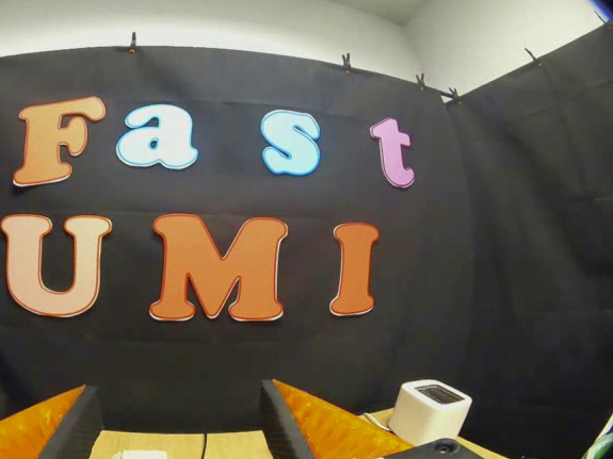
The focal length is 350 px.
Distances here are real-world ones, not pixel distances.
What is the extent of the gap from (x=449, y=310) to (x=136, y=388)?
108.6 centimetres

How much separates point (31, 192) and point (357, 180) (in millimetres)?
987

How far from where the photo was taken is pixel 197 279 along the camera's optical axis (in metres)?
0.853

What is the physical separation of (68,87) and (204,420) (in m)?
1.247

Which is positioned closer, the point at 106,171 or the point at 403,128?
the point at 106,171

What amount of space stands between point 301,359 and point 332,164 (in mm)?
658

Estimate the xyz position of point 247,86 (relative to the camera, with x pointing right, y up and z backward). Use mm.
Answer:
(-152, 515, -995)

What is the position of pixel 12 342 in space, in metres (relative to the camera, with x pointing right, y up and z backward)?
(-0.787, -0.379, -0.639)

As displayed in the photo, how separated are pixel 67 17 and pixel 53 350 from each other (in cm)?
190.9

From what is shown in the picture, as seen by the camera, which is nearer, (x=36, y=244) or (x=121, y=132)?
(x=36, y=244)

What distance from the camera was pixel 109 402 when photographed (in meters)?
0.722

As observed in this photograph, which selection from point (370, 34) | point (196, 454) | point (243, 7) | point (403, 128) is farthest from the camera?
point (370, 34)

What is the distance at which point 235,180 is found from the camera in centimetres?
93.4

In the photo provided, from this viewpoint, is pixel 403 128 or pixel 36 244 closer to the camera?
pixel 36 244

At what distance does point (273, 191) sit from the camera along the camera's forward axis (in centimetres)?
96.5

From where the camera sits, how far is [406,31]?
2275 millimetres

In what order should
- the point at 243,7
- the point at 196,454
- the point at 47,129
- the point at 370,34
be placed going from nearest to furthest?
the point at 196,454, the point at 47,129, the point at 243,7, the point at 370,34

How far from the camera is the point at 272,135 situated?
993 millimetres

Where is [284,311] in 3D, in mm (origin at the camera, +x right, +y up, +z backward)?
(-53, -257, -929)

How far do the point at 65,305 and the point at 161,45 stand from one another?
1.043m

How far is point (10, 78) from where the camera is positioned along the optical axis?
0.715m

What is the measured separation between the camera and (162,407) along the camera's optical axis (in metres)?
0.777

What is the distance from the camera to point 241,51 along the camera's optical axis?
1005mm
